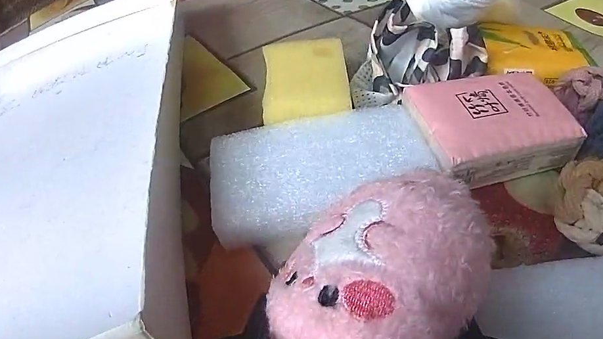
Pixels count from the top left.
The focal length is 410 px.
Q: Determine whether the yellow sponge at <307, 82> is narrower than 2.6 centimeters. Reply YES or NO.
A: NO
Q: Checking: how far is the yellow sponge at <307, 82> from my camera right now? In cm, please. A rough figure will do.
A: The camera is 18 centimeters from the yellow sponge at <307, 82>.
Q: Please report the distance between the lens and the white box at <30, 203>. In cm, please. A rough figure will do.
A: 17 centimeters or so.
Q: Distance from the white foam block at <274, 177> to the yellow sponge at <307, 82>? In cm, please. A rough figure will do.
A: Looks like 6 centimeters.
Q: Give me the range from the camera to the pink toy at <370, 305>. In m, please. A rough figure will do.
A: It's about 0.08 meters away.
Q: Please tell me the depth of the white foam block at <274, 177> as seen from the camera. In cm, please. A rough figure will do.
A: It's roughly 15 centimeters from the lens.
